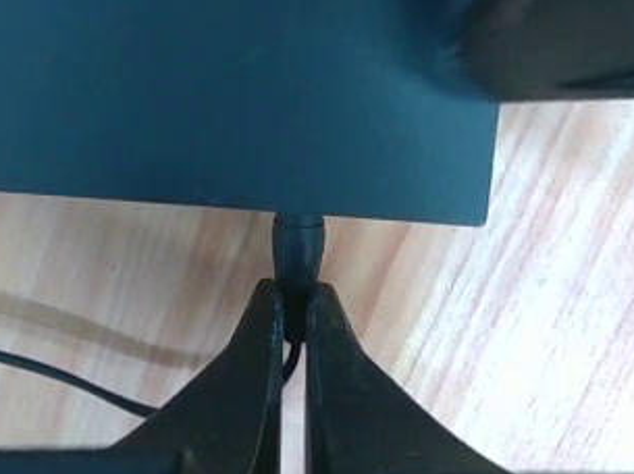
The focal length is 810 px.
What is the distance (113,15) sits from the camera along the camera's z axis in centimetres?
11.5

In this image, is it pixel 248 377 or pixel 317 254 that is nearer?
pixel 248 377

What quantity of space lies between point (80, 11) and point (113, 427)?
8.4 cm

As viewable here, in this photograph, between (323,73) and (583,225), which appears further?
(583,225)

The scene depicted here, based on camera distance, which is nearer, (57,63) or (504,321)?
(57,63)

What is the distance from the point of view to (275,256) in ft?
0.463

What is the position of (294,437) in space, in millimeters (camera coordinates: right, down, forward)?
(-2, 20, 84)

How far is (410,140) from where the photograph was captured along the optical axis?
12.0 cm

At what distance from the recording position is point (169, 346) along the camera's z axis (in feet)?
0.511

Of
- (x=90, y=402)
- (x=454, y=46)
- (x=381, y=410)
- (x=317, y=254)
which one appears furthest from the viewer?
(x=90, y=402)

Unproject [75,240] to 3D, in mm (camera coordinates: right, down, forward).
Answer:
(-45, 1, 150)

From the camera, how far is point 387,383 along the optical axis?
0.328ft

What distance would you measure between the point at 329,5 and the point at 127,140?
0.117 feet

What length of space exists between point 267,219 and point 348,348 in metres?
0.042

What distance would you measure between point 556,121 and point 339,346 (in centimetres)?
6.0

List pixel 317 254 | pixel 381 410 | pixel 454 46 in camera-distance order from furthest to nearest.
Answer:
pixel 317 254 > pixel 454 46 > pixel 381 410

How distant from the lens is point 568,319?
15.3 cm

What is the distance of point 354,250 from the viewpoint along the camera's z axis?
150mm

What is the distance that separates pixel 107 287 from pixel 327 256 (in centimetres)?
4.2

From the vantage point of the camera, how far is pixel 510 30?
85 mm

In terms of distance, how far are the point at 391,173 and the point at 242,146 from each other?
0.074 ft

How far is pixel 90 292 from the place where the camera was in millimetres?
153

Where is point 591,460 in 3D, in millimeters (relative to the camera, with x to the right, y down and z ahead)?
(54, 44, 161)
